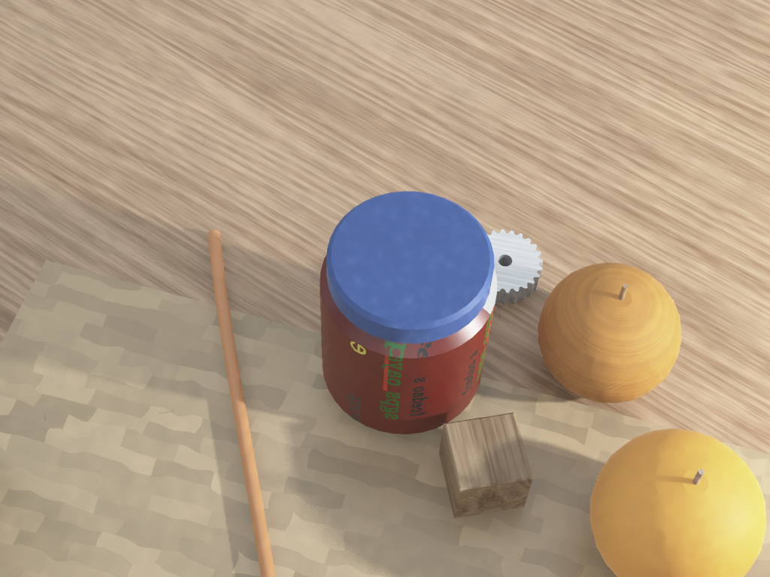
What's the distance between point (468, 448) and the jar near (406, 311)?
78 mm.
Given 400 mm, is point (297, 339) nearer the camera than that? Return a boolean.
False
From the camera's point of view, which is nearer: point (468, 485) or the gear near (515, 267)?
Point (468, 485).
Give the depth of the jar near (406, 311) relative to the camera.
511 mm.
